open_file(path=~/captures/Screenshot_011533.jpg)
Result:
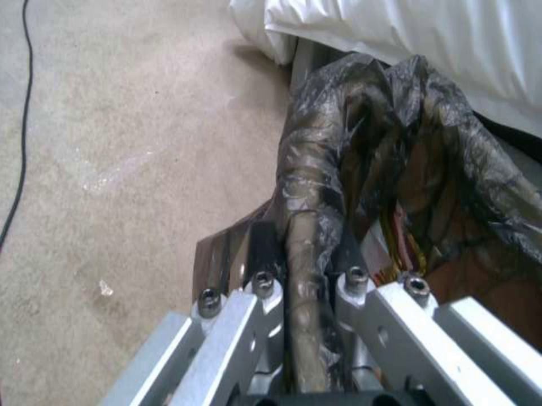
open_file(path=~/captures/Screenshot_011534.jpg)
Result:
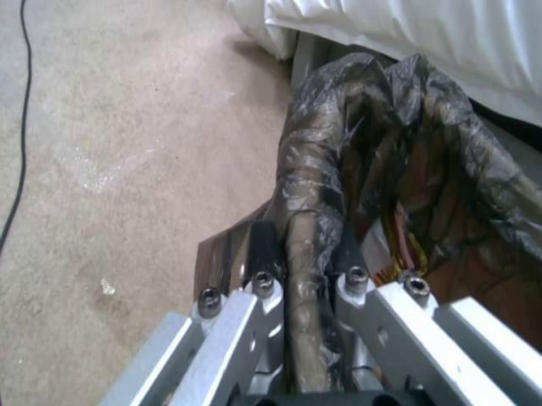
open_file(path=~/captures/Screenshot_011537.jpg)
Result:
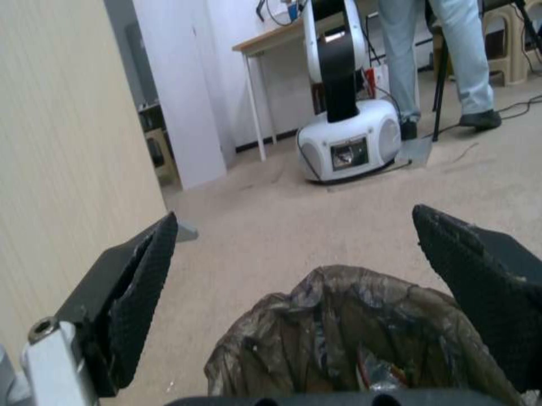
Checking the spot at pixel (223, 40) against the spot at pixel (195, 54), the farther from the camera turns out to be the spot at pixel (223, 40).
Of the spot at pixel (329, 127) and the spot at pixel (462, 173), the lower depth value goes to the spot at pixel (462, 173).
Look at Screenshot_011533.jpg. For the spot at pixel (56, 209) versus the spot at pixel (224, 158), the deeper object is the spot at pixel (224, 158).
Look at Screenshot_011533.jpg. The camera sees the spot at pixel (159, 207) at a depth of 58.0cm.
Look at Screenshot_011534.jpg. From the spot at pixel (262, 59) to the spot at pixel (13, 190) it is 69.6cm.
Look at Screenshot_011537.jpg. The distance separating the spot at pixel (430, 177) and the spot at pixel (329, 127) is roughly 47.4cm.
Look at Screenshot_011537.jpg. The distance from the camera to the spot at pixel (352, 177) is 137.1cm.
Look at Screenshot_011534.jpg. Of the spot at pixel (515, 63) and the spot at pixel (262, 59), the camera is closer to the spot at pixel (515, 63).
